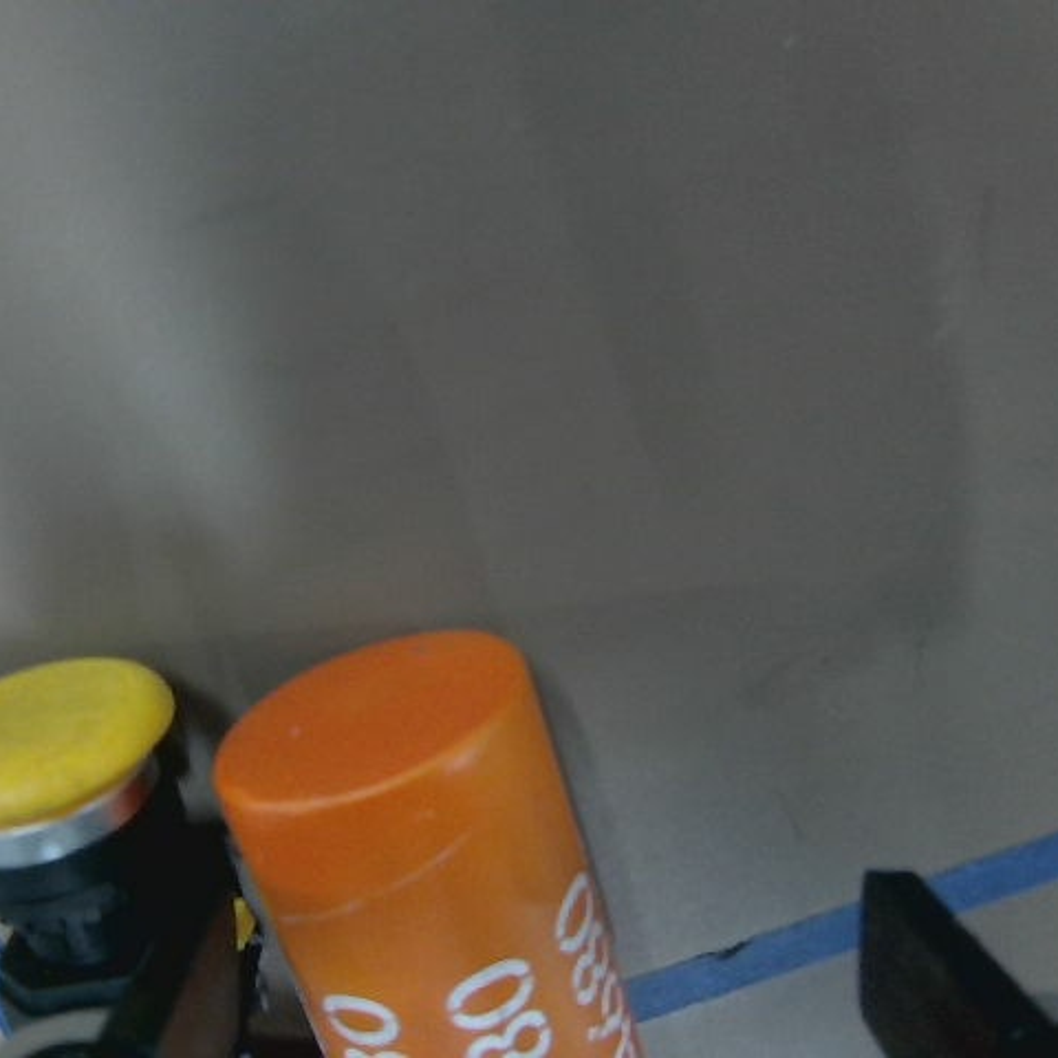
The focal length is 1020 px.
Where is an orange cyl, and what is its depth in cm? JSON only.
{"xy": [393, 792], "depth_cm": 12.7}
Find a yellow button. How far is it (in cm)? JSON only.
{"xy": [29, 748], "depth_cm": 14.0}
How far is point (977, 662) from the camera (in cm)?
17.1
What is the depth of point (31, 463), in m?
0.157
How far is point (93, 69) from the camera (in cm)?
14.1
